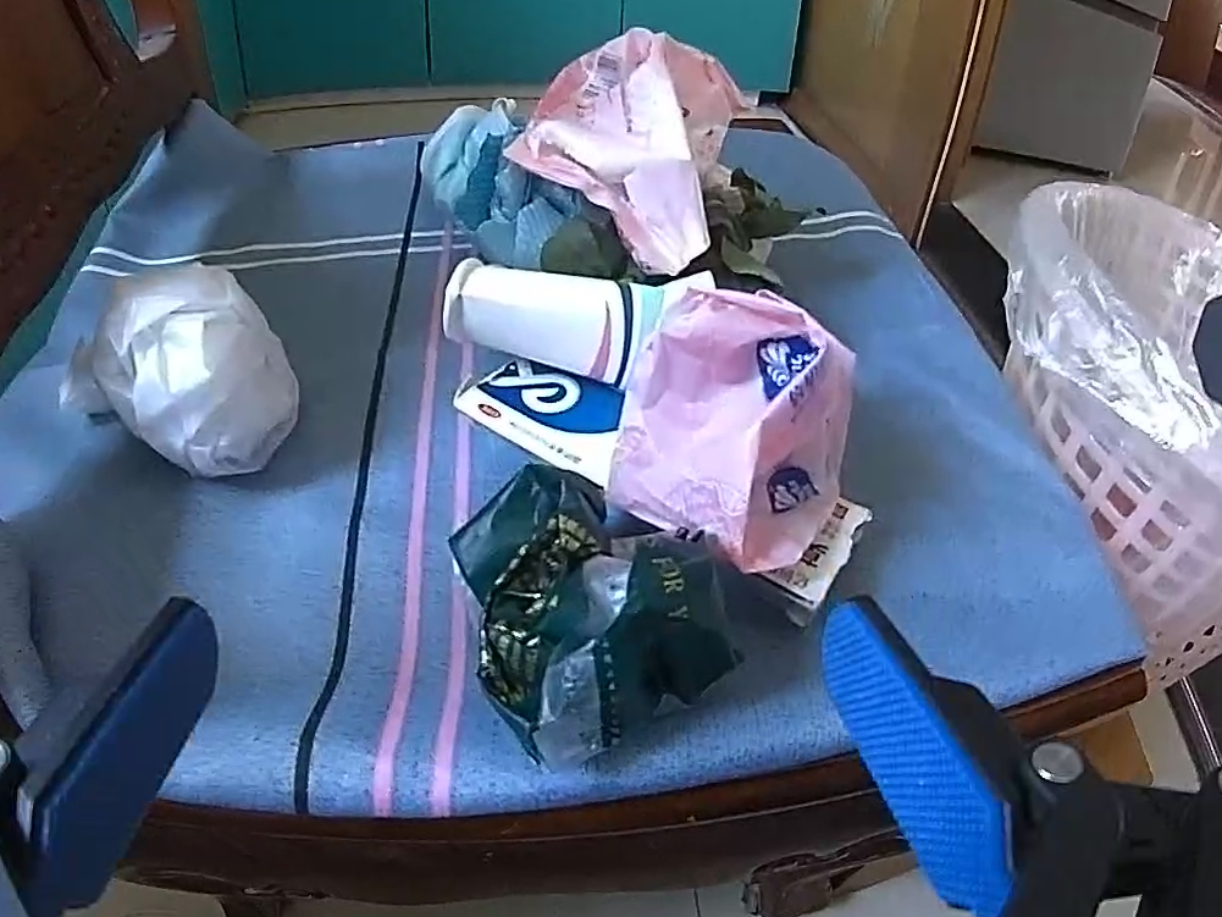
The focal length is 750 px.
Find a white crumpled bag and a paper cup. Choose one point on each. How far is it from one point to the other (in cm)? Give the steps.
White crumpled bag: at (194, 368), depth: about 21.9 cm
Paper cup: at (536, 319), depth: about 23.6 cm
Gap across the image: about 10.8 cm
Depth gap = 23.6 - 21.9 = 1.7 cm
Distance = sqrt(gap across the image^2 + depth gap^2) = sqrt(10.8^2 + 1.7^2) = 10.9 cm
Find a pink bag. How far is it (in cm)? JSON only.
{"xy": [731, 429], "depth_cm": 17.9}
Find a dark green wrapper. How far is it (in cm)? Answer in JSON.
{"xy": [597, 624], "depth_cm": 15.3}
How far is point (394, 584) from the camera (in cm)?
22.3
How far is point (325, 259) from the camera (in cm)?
35.9
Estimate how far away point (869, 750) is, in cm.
9.0
